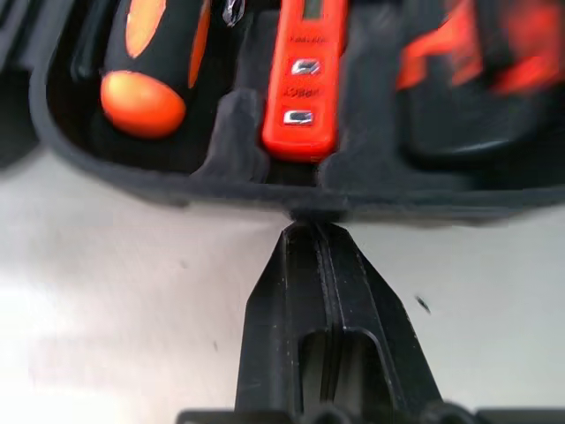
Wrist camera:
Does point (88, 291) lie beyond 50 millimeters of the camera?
Yes.
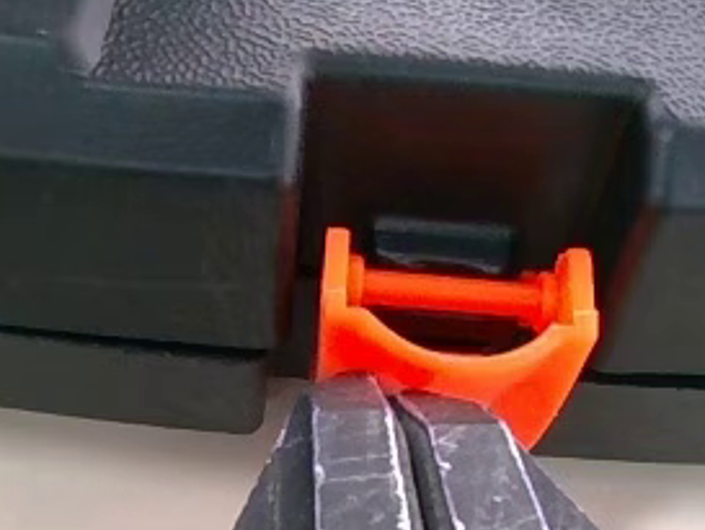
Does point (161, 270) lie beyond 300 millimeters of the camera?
No.
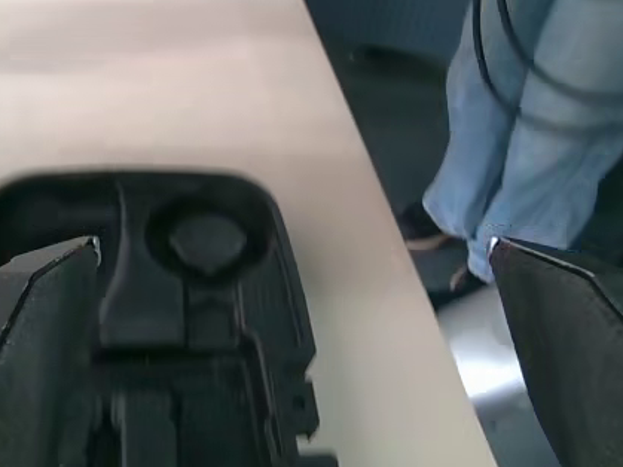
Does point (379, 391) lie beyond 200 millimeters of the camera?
Yes.
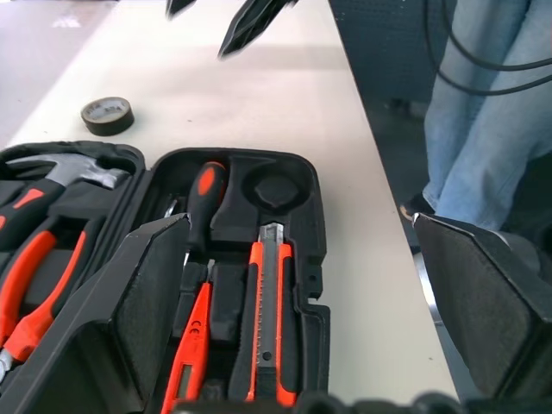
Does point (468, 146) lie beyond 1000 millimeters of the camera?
No.
